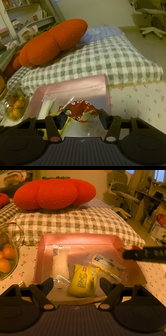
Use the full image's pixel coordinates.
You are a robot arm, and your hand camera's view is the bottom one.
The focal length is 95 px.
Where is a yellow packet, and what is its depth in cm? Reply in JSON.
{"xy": [83, 282], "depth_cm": 19.6}
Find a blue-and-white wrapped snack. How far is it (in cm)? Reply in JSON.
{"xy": [105, 265], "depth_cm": 23.9}
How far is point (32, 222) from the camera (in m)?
0.272
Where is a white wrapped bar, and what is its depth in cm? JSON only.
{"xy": [60, 265], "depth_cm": 22.4}
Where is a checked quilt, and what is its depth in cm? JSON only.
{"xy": [77, 221], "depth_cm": 30.6}
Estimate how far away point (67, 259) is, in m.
0.266
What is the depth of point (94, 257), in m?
0.254
